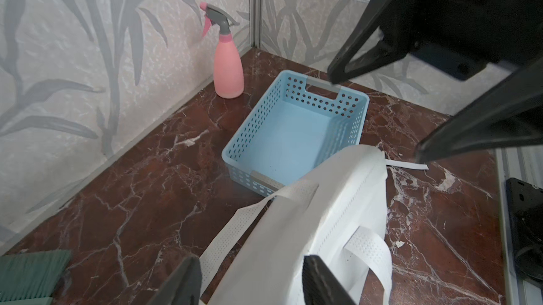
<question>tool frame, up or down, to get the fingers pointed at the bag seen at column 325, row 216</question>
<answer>Down.</answer>
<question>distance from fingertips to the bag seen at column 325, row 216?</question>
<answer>About 8.2 centimeters.</answer>
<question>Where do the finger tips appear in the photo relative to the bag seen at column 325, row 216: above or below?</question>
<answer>Below.</answer>
